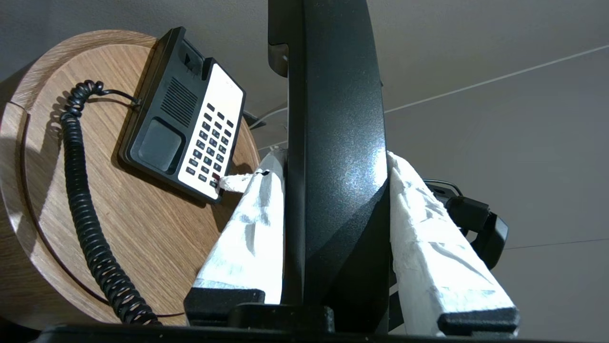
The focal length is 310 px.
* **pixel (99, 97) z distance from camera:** 0.361 m
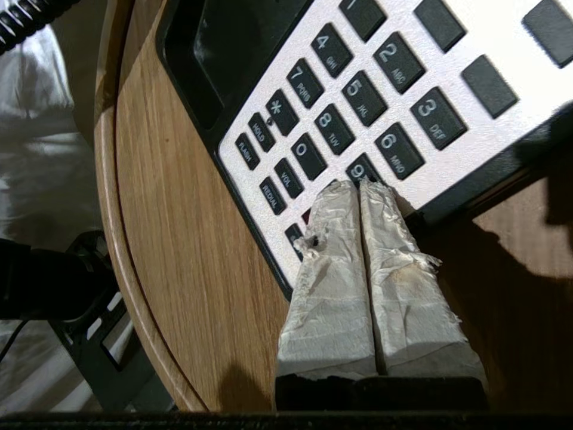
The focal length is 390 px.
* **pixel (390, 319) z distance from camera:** 0.073 m
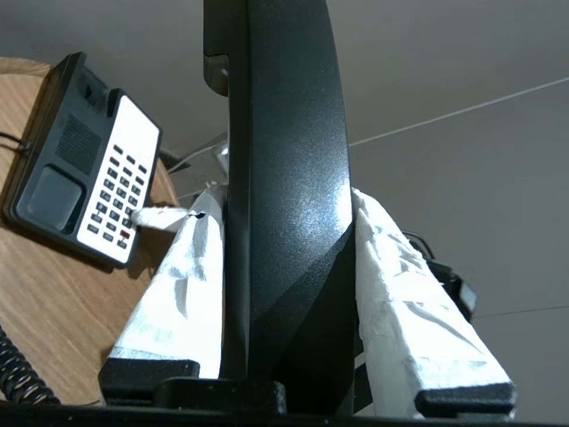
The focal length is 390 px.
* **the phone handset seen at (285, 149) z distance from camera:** 0.107 m
